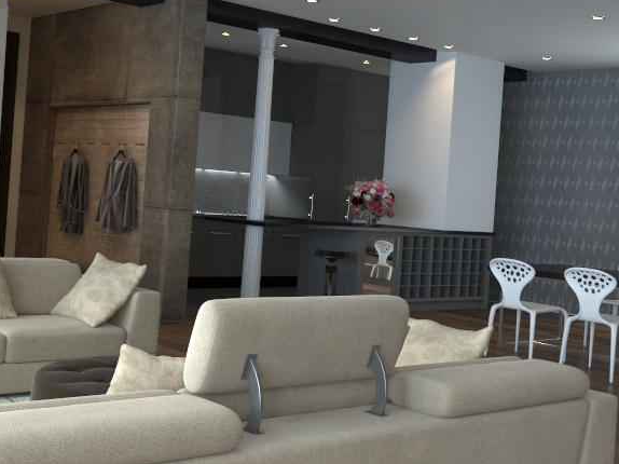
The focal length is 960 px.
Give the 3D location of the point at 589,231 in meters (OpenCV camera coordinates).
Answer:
(3.36, -0.02, 11.84)

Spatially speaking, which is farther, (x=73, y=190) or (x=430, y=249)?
(x=430, y=249)

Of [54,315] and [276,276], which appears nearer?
[54,315]

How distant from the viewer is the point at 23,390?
5203 millimetres

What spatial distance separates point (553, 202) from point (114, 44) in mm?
5968

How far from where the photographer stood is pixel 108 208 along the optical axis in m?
9.08

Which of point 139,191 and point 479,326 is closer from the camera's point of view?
point 139,191

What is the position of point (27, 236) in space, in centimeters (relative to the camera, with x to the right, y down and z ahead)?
(-311, 6, 1036)

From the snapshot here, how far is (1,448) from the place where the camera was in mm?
1962

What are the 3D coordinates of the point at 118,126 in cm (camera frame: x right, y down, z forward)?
(-188, -103, 928)

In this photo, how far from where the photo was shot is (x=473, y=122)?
11.4 meters

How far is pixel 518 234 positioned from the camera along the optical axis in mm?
12562

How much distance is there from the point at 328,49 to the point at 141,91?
3318mm

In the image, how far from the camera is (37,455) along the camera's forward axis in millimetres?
2010

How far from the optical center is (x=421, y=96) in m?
11.4

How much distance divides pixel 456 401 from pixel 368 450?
1.30 ft

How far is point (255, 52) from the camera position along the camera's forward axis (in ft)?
39.6

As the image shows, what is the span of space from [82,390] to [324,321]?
161 cm

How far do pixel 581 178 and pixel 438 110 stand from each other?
6.86 feet

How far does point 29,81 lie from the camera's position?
10.5 metres

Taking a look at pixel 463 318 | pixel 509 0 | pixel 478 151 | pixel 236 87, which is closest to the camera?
pixel 509 0

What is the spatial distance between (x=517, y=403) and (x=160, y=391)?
4.11 ft

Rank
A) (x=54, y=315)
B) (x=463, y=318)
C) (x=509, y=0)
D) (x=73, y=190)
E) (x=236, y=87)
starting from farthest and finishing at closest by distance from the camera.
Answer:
(x=236, y=87)
(x=463, y=318)
(x=73, y=190)
(x=509, y=0)
(x=54, y=315)
